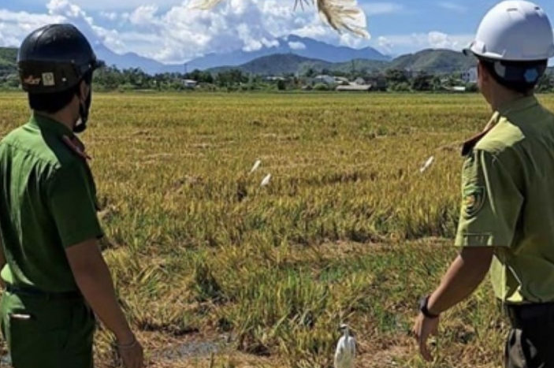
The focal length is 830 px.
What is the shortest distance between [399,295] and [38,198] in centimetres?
402

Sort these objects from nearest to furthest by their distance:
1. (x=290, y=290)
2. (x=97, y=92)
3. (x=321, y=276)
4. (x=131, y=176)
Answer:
(x=290, y=290), (x=321, y=276), (x=131, y=176), (x=97, y=92)

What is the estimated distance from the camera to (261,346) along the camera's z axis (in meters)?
4.91

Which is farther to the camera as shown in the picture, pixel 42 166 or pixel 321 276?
pixel 321 276

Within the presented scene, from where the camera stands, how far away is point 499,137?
232 cm

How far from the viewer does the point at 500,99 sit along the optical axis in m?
2.44

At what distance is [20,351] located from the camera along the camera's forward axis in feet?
8.06

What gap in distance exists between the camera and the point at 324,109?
40.1 m

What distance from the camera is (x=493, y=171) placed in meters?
2.30

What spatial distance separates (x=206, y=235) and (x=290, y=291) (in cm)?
267

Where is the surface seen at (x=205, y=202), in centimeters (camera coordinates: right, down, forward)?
(-86, 23, 988)

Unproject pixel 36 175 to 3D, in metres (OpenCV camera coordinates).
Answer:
(-0.68, -0.02, 2.33)

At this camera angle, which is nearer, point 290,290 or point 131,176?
point 290,290

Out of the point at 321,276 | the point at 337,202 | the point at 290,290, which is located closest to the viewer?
the point at 290,290

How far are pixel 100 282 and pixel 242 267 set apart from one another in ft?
13.6

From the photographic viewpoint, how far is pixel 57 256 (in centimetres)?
242

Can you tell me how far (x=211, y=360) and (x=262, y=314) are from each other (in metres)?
1.15

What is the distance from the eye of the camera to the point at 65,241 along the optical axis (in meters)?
2.30

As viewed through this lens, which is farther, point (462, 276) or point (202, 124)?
point (202, 124)

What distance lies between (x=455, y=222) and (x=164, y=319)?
172 inches

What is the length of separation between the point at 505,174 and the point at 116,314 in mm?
1172

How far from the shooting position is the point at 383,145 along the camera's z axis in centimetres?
1955

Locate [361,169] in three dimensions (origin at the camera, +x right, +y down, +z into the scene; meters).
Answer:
(1.42, -0.25, 14.03)
